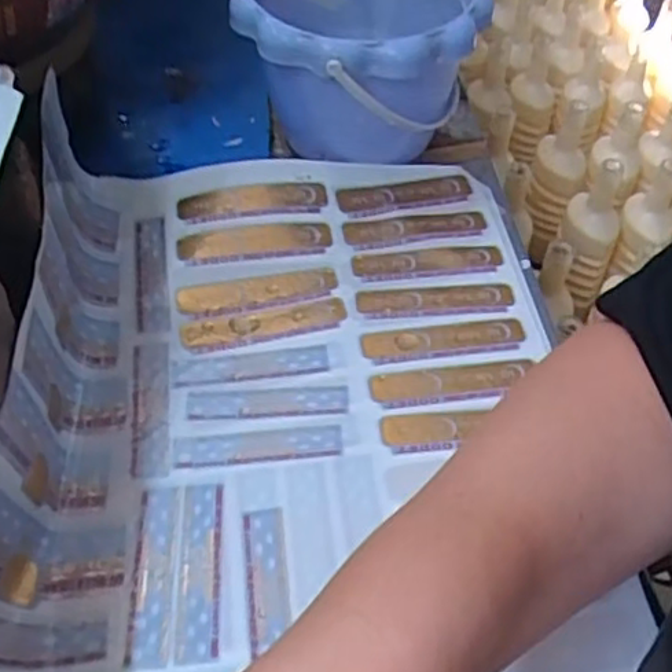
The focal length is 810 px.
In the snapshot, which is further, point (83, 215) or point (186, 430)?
point (83, 215)

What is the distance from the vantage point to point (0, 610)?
1.114 ft

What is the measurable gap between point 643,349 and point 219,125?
35.3 centimetres

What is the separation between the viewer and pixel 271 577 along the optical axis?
36.5cm

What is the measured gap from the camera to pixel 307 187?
497mm

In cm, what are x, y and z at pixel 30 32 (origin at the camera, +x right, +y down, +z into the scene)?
(-15.4, -15.3, 41.8)

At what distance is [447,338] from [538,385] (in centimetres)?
15.3

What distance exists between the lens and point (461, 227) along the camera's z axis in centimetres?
50.3

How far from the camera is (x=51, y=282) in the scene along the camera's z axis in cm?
38.9

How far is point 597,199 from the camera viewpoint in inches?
40.72

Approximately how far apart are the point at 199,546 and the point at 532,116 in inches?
42.46

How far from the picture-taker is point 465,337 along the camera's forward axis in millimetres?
451

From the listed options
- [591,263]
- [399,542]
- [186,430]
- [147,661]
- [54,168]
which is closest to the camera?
[399,542]

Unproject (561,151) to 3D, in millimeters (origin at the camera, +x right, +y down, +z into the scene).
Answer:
(315, -258, 1122)

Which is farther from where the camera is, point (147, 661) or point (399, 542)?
point (147, 661)

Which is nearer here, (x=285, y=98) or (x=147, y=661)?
(x=147, y=661)

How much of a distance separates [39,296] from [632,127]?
982mm

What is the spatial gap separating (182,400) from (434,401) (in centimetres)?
13.1

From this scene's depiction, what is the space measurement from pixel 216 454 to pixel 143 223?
0.535 feet

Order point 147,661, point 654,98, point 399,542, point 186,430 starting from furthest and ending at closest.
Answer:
point 654,98 > point 186,430 > point 147,661 > point 399,542

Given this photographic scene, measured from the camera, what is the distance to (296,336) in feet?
1.476

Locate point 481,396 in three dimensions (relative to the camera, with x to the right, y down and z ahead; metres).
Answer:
(0.077, 0.032, 0.425)

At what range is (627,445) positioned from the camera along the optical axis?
0.276 meters
